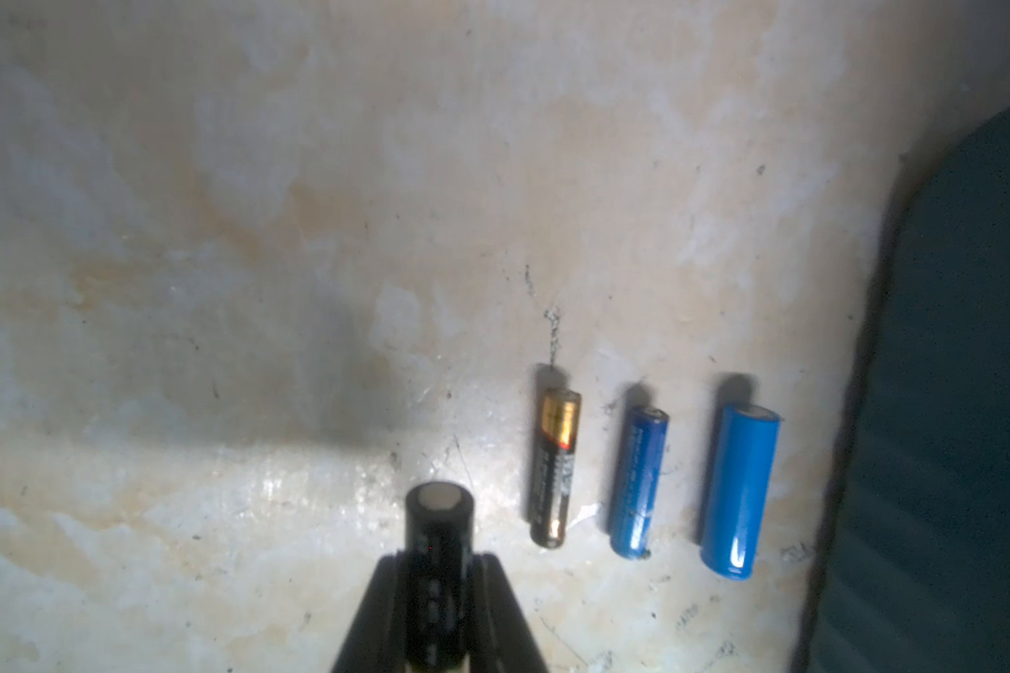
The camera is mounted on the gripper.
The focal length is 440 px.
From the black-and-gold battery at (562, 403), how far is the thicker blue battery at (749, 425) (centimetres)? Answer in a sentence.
A string stretched from the black-and-gold battery at (562, 403) to the thicker blue battery at (749, 425) would measure 5.5 cm.

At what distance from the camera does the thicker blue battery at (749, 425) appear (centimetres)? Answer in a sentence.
From where the picture was taken, the thicker blue battery at (749, 425) is about 12.3 cm away.

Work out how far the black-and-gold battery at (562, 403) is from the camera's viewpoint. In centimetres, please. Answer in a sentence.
The black-and-gold battery at (562, 403) sits 11.8 cm from the camera.

